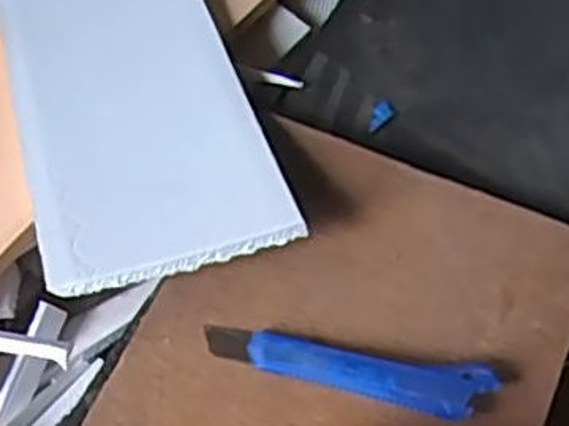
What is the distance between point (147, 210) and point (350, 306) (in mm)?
132

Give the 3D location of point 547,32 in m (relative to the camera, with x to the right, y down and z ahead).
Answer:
(0.190, -0.131, 0.661)

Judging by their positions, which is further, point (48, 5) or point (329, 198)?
point (48, 5)

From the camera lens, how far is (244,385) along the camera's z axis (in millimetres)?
501

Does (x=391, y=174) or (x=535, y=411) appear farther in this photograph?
(x=391, y=174)

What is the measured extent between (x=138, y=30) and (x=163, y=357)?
10.11 inches

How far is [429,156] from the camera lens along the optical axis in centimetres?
59.5

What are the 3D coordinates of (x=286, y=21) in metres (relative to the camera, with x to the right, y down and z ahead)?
(0.002, -0.148, 0.686)

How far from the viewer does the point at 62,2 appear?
676 millimetres

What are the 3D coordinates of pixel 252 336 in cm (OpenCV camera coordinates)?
(-1.9, 7.1, 51.4)

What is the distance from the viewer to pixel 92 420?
19.20 inches

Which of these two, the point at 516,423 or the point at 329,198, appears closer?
the point at 516,423

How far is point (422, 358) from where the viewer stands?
0.520 m

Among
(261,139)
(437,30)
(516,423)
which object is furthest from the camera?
(437,30)

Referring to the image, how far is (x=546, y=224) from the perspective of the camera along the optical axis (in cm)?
55.9

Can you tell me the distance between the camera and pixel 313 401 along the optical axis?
0.499 meters

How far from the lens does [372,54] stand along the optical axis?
0.635 m

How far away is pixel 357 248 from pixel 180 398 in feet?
0.457

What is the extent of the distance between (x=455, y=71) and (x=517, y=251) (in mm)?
146

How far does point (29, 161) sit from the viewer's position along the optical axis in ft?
1.853

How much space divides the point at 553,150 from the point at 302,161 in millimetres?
167

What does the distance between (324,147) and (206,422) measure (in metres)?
0.190

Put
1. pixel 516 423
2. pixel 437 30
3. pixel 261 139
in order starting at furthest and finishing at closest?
1. pixel 437 30
2. pixel 261 139
3. pixel 516 423
